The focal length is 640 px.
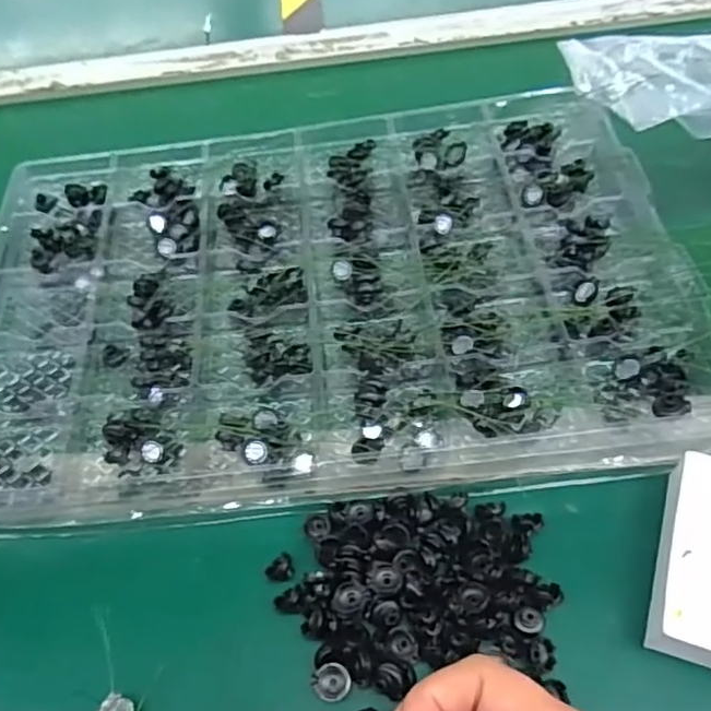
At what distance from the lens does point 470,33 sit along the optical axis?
65.0cm

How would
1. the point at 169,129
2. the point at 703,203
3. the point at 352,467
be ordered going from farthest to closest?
the point at 169,129
the point at 703,203
the point at 352,467

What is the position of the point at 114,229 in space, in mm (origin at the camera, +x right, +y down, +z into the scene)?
(-176, -87, 484)

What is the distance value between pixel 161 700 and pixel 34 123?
558 millimetres

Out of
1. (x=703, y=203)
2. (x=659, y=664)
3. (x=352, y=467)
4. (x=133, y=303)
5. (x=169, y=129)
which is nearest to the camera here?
(x=659, y=664)

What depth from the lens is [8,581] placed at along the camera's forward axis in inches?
12.92

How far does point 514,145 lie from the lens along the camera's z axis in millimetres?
508

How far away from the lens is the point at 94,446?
358mm

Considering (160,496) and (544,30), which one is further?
(544,30)

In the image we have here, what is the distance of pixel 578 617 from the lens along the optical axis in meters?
0.302

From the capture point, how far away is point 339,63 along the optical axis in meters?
0.647

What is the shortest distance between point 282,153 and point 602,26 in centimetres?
33.7

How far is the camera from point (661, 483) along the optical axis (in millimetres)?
348

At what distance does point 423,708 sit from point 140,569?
0.605 ft

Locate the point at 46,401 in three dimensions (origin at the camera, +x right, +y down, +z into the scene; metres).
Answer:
(-0.188, 0.030, 0.384)

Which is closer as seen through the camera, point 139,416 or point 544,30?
point 139,416

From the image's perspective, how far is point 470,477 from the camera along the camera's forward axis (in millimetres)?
352

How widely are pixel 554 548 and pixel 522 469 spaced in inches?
1.85

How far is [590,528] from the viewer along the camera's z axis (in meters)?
0.331

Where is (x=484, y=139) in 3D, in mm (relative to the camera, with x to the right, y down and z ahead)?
(94, -153, 511)

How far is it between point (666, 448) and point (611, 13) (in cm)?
48.2

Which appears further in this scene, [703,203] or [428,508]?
[703,203]

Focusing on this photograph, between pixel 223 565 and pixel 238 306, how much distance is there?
173mm
